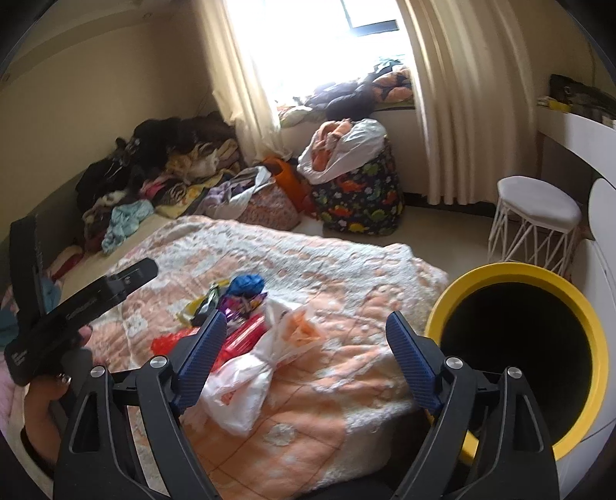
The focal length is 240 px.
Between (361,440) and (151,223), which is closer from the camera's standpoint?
(361,440)

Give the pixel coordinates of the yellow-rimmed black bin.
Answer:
[577, 307]

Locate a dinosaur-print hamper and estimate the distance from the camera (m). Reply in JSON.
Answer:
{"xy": [358, 200], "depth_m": 1.140}

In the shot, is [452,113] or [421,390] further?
[452,113]

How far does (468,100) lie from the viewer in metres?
0.75

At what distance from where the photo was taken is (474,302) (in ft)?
0.80

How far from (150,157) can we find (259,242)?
1463mm

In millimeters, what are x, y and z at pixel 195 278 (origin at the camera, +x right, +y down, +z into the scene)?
(-220, 51, 428)

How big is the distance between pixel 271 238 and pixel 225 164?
1486 millimetres

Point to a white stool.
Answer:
(534, 214)

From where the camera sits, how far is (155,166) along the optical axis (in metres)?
1.34

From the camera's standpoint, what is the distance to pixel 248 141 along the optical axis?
5.407 ft

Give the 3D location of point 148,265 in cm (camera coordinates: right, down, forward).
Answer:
(-12.8, 1.0, 16.1)

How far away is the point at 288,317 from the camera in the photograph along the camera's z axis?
24.4 centimetres

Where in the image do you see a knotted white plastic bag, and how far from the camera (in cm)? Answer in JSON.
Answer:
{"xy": [246, 389], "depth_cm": 17.5}

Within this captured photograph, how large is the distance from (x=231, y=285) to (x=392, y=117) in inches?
51.51

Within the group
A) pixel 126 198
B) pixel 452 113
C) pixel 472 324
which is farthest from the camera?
pixel 126 198

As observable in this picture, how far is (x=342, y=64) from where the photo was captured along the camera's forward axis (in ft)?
4.70

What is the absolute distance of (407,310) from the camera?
0.862 feet

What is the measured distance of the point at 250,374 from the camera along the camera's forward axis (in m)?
0.18

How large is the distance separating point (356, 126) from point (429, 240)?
2.286ft
